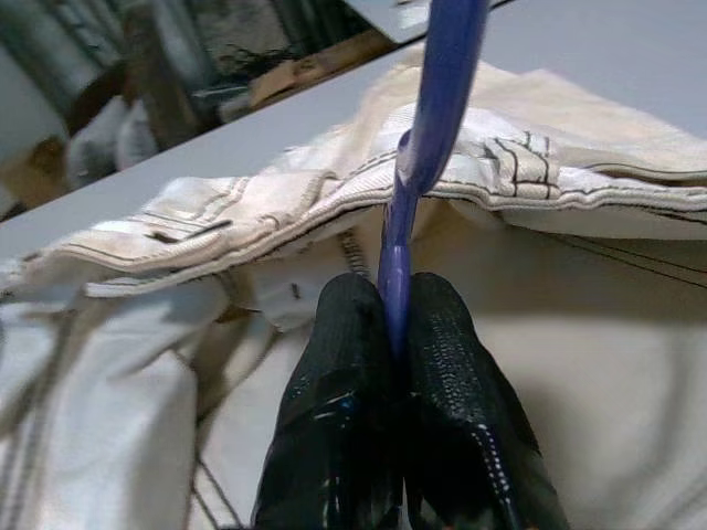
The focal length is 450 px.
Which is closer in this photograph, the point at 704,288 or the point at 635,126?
the point at 704,288

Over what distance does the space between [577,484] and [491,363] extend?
0.096m

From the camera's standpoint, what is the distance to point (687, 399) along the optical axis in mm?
143

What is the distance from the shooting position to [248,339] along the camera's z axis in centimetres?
21.6

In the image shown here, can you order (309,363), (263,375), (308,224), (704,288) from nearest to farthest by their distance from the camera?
(309,363)
(308,224)
(704,288)
(263,375)

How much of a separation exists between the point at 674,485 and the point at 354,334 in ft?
0.384

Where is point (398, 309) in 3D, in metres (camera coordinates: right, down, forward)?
(0.008, 0.008, 0.078)

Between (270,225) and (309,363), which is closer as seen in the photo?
(309,363)

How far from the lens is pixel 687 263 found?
6.83 inches

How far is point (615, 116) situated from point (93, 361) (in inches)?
12.15

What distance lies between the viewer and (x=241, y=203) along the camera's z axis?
0.563ft

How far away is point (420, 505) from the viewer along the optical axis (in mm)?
61

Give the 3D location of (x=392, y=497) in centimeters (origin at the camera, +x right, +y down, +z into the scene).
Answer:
(0.5, 3.3, 6.2)

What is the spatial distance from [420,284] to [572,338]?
117mm

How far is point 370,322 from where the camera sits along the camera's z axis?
74 mm

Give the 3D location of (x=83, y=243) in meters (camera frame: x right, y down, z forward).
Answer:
(-0.088, -0.006, 0.144)

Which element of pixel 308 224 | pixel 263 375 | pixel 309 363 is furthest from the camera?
pixel 263 375

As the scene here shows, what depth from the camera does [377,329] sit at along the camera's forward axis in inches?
2.87

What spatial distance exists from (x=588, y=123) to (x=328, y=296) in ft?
0.813

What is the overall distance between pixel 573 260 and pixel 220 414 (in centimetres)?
17.3

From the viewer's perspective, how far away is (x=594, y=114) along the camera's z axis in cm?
27.0

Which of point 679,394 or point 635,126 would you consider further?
point 635,126

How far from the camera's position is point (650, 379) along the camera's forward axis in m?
0.151
